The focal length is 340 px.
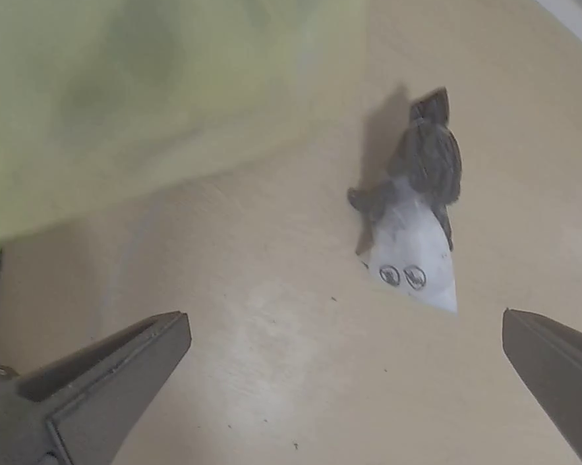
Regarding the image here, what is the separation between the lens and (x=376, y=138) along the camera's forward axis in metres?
0.38

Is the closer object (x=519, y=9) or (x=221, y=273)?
(x=221, y=273)

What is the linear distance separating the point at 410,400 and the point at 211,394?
0.737ft

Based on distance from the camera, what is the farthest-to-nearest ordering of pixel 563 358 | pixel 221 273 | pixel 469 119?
pixel 469 119 > pixel 221 273 > pixel 563 358

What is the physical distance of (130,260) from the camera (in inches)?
13.40

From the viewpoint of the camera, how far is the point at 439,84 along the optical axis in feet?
1.27

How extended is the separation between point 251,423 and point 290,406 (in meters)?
0.04

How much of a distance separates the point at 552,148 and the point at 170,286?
55.0 cm

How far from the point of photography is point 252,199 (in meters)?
0.36

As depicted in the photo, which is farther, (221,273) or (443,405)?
(443,405)

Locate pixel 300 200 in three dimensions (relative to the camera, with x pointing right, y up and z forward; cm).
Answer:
(1.0, 3.3, 36.4)

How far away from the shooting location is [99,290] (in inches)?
13.24

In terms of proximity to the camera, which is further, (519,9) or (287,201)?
(519,9)

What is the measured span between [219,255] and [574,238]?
50.9 cm

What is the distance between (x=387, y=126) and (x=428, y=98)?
7.7 cm

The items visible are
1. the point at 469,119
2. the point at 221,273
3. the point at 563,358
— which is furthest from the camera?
the point at 469,119

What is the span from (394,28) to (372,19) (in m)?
0.03

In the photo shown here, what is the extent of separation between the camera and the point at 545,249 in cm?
41.6

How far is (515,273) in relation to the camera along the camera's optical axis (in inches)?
16.06

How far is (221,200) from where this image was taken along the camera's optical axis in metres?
0.35

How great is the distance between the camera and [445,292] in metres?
0.30

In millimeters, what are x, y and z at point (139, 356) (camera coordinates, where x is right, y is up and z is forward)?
(-36, -30, 80)

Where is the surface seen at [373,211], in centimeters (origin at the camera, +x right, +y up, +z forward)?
(8.5, 2.1, 34.7)
